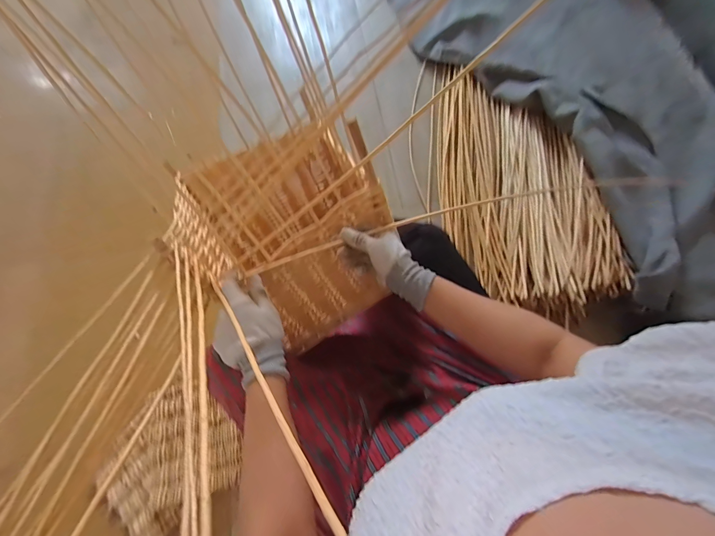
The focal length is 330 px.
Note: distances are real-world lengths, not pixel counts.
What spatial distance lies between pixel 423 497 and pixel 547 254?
0.849 m

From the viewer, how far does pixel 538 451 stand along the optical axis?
0.792 ft

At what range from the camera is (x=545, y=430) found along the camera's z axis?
25.6cm

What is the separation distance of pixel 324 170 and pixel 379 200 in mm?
282

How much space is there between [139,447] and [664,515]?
105.8 centimetres

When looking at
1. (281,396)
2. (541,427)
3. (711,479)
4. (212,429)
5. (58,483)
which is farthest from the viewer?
(212,429)

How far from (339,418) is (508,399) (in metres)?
0.330

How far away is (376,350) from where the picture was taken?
817 millimetres

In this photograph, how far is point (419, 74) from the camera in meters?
1.241

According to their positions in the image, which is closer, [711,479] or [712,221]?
[711,479]

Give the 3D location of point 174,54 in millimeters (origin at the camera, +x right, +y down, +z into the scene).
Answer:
(-865, -1011, 1574)

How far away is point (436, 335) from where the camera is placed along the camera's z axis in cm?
60.0

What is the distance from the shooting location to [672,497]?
17.7cm

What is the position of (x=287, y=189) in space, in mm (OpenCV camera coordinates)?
(-164, -184, 778)

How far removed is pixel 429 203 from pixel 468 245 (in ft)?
0.618

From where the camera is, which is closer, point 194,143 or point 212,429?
point 212,429

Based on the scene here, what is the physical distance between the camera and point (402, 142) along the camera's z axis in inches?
45.23

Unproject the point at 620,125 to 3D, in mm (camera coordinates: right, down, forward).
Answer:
(792, -429, 1004)

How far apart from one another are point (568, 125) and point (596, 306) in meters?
0.545

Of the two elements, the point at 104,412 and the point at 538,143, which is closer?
the point at 104,412

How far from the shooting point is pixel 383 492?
0.291m

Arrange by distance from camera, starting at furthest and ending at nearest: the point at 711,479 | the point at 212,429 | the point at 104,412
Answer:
the point at 212,429
the point at 104,412
the point at 711,479

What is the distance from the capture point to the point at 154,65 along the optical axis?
5.020ft
